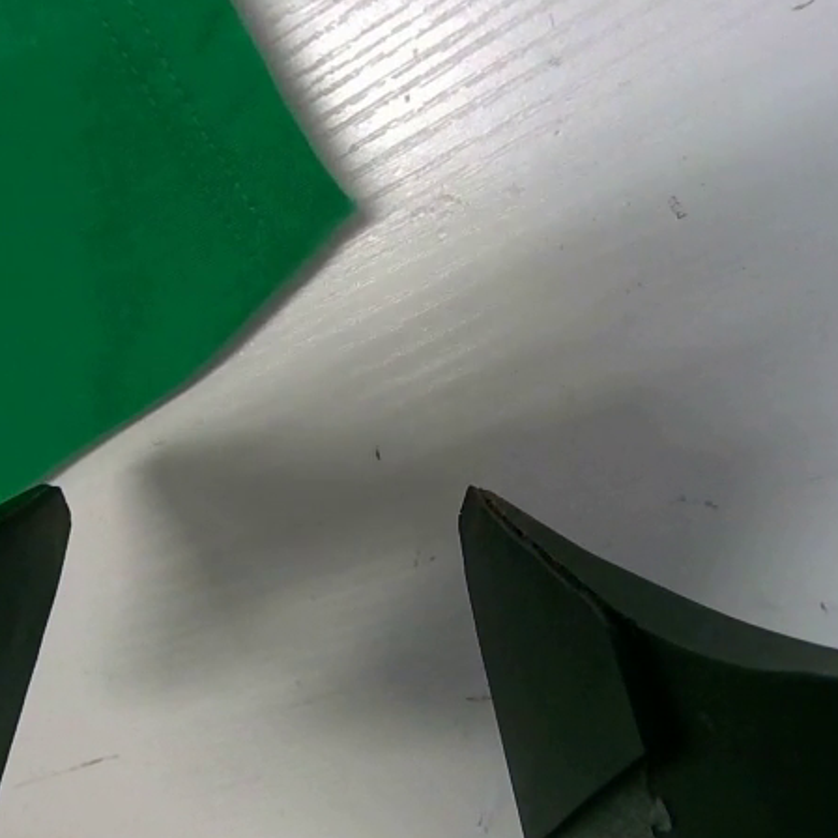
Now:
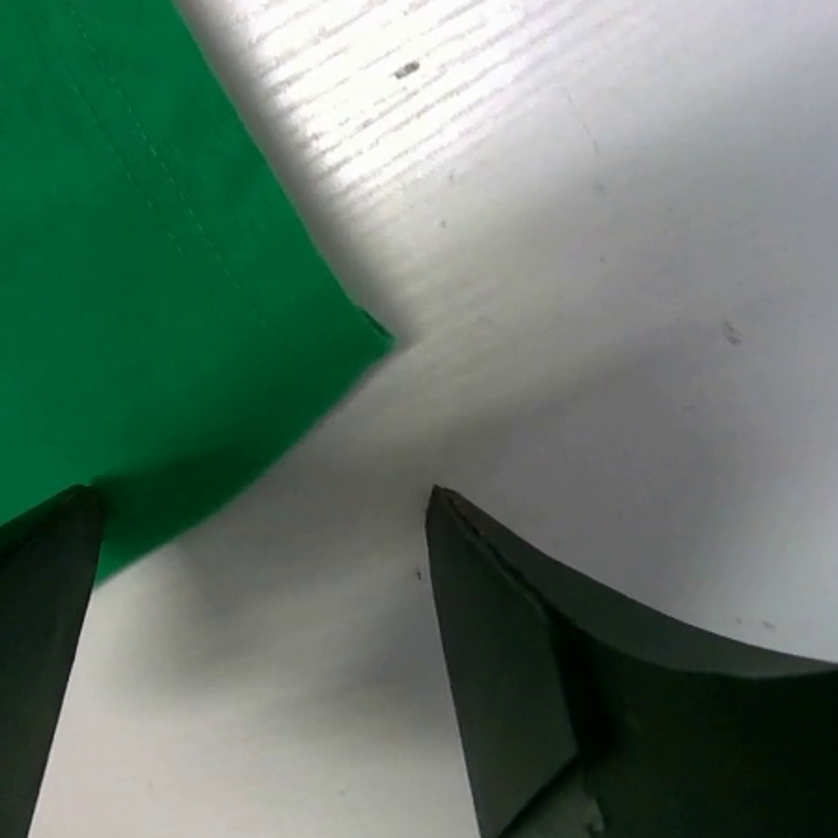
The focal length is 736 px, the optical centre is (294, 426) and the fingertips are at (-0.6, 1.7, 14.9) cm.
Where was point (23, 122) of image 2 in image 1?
out of view
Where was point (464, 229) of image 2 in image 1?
[430, 103]
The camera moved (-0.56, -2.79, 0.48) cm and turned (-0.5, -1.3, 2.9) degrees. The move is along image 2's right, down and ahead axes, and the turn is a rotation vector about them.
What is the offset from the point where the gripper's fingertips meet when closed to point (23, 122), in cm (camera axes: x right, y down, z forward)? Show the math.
Same point in image 1: out of view, so can't triangulate
Depth ≈ 14.2 cm
Right of the camera = (x - centre x) · depth / focal length = (23 - 294) · 14.2 / 736 = -5.2 cm
Down from the camera = (y - centre y) · depth / focal length = (122 - 426) · 14.2 / 736 = -5.9 cm
Offset = (right, down, depth) - fingertips = (-5.2, -5.9, 14.2) - (-0.6, 1.7, 14.9) = (-4.6, -7.6, -0.7) cm
Is that point where the fingertips would close? no
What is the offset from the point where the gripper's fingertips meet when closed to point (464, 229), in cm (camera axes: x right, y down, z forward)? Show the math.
Same point in image 1: (430, 103)
Lens distortion: small
Corrected for the turn = (430, 103) rotated by (0.5, 1.3, -2.9) degrees = (431, 87)
Disparity in y = 87 - 229 = -142 px
Pixels from centre = 87 - 426 = -339 px
Depth = (focal length · move down - pixels from centre · move ahead) / disparity = (736 · (-2.79) - (-339) · 0.48) / (-142) = (-2053.44 - (-162.72)) / (-142) = -1890.72 / (-142) = 13.3 cm
Right of the camera = (x - centre x) · depth / focal length = (464 - 294) · 13.3 / 736 = 3.1 cm
Down from the camera = (y - centre y) · depth / focal length = (229 - 426) · 13.3 / 736 = -3.6 cm
Offset = (right, down, depth) - fingertips = (3.1, -3.6, 13.3) - (-0.6, 1.7, 14.9) = (3.7, -5.3, -1.6) cm
Is that point where the fingertips would close? no
